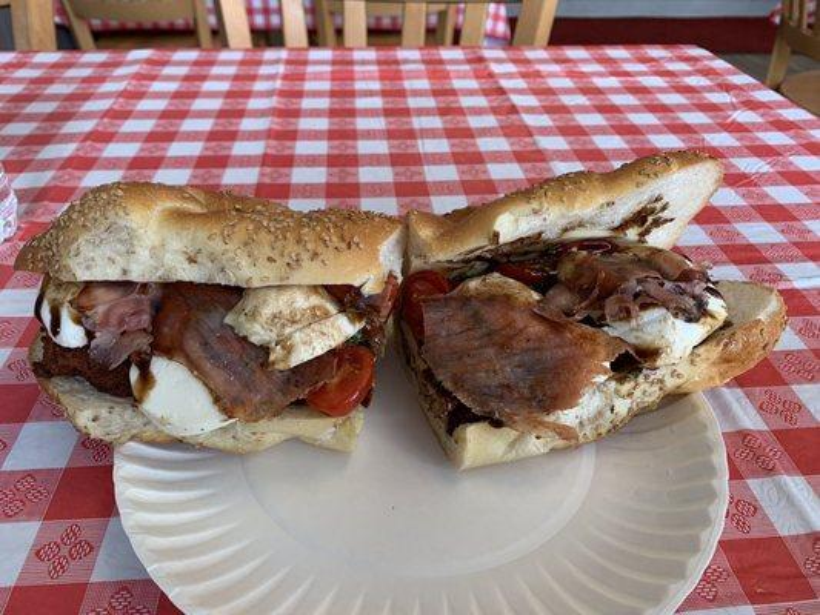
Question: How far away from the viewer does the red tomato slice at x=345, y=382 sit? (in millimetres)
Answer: 415

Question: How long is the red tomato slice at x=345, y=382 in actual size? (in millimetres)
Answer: 29

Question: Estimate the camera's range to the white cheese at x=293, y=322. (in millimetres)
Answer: 405

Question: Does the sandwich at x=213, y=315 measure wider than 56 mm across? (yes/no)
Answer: Yes.

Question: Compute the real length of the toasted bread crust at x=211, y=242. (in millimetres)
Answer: 135

